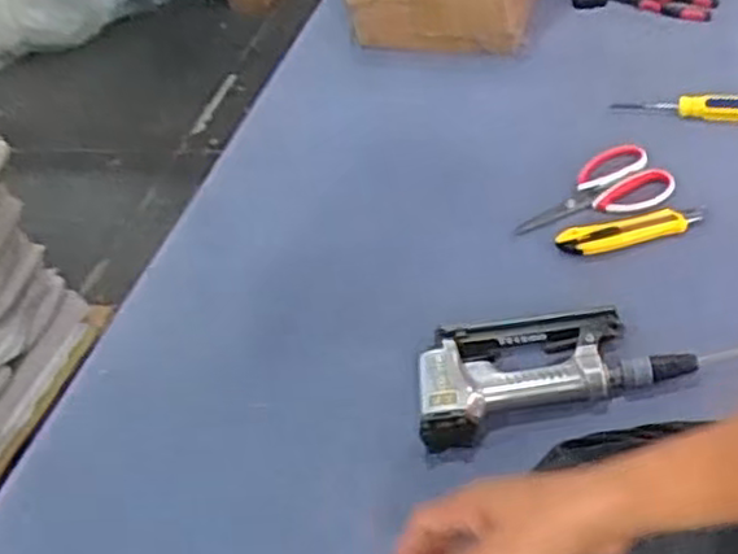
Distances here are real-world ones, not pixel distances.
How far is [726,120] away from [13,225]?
4.512 feet

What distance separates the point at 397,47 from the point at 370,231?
0.384 m

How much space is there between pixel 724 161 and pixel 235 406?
0.602 meters

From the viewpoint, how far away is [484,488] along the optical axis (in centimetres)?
46.3

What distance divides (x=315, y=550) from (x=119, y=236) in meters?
1.861

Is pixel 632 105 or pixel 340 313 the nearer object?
pixel 340 313

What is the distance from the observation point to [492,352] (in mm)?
793

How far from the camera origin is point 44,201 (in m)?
2.353

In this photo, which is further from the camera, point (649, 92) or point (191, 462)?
point (649, 92)

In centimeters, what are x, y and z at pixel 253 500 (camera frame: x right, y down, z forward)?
(-9.7, 19.8, 75.2)

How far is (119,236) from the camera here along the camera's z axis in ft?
7.981

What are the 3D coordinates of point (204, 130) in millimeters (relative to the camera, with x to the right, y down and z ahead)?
(-460, -424, 2710)

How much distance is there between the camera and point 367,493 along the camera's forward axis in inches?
28.63

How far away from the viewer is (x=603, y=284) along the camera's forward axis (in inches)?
32.19

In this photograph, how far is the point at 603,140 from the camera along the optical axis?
99.7cm

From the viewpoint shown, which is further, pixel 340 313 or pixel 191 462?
pixel 340 313

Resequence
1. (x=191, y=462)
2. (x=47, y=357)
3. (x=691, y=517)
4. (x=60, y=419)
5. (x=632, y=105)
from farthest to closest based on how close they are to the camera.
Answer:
(x=47, y=357) → (x=632, y=105) → (x=60, y=419) → (x=191, y=462) → (x=691, y=517)

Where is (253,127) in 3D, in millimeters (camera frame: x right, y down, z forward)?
(-136, -187, 1156)

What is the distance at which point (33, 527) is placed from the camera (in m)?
0.780

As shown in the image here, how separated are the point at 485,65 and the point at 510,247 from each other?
1.191ft

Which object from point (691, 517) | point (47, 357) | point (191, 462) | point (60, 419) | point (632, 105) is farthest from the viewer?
point (47, 357)

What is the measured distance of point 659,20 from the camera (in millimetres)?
1148

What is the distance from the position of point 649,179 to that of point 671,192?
33 millimetres
